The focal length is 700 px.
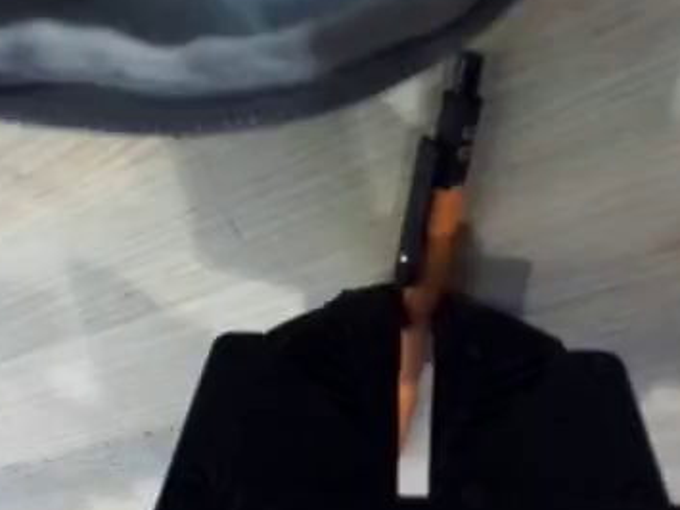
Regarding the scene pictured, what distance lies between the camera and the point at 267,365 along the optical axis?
15.1cm

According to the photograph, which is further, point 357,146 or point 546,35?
point 357,146

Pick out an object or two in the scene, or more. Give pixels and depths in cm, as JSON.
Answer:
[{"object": "orange pen", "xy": [430, 254], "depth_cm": 18.8}]

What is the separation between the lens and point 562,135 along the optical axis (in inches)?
6.44

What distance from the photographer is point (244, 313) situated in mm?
218

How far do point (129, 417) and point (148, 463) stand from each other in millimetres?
25

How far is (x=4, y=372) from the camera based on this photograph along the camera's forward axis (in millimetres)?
256

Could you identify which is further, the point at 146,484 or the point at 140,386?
the point at 146,484

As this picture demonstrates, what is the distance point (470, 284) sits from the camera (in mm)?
194

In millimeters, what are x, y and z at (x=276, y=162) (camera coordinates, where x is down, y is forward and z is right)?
(-24, 185, -16)

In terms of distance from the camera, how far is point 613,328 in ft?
0.63

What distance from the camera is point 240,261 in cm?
20.6

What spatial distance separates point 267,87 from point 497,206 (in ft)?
0.31

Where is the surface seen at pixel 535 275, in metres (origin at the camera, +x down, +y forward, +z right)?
(0.006, 0.188, 0.054)

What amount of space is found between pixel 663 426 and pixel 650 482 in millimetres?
108

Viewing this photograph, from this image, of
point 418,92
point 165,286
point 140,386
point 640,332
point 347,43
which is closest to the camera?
point 347,43

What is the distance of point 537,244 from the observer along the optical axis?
0.18 meters

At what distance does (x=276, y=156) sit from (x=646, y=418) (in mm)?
137
